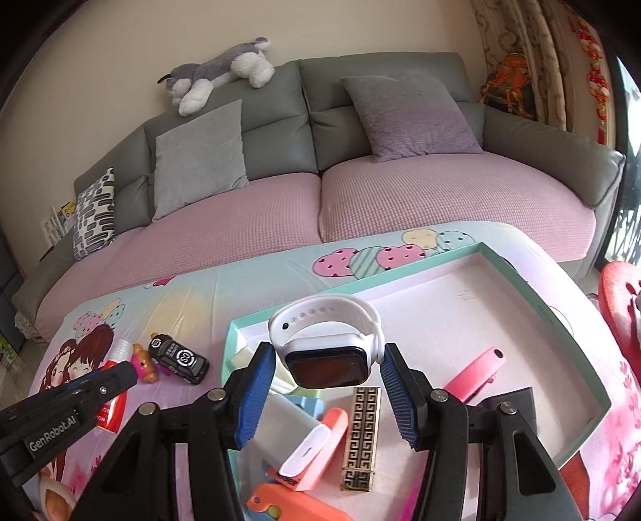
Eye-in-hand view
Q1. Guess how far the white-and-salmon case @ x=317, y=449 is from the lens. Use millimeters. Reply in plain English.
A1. Approximately 129 millimeters.

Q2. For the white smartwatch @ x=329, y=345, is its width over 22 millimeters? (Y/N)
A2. Y.

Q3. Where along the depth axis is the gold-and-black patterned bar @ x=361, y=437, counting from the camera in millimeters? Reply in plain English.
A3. Around 142 millimeters.

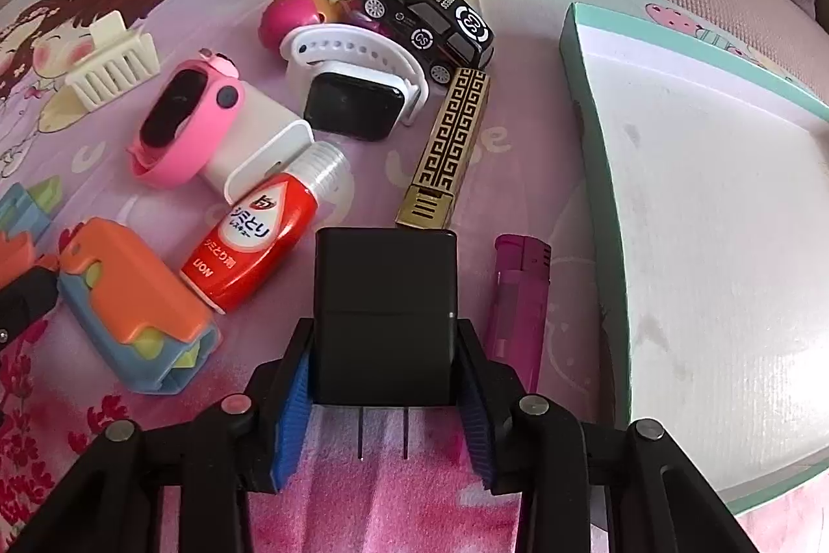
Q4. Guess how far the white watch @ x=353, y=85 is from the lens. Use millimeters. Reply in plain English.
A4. Approximately 143 millimeters.

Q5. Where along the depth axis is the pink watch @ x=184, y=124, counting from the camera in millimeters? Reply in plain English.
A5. Around 124 millimeters.

